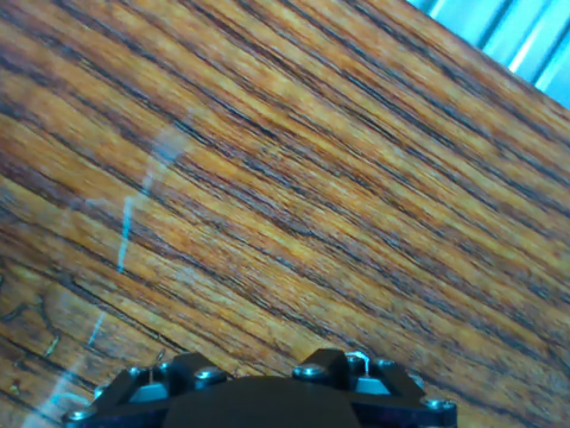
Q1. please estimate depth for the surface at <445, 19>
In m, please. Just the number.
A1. 0.30

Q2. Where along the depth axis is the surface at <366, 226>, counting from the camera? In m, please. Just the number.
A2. 0.31

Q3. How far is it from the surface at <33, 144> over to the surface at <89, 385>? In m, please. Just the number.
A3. 0.14

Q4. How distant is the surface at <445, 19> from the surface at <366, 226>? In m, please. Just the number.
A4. 0.12

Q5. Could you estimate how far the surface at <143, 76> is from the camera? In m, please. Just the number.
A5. 0.28

